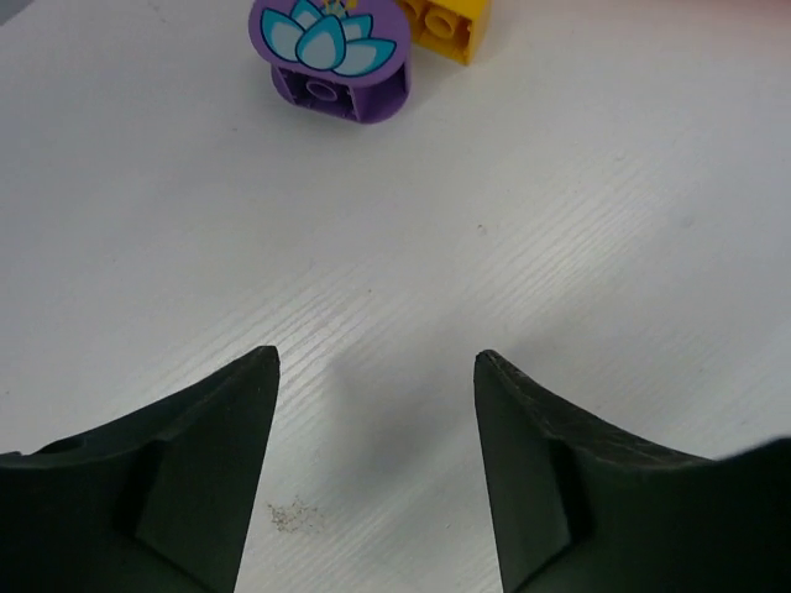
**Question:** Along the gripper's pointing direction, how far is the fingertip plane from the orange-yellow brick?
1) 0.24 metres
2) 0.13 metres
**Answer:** 2) 0.13 metres

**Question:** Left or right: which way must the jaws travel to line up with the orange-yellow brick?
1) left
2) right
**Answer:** 2) right

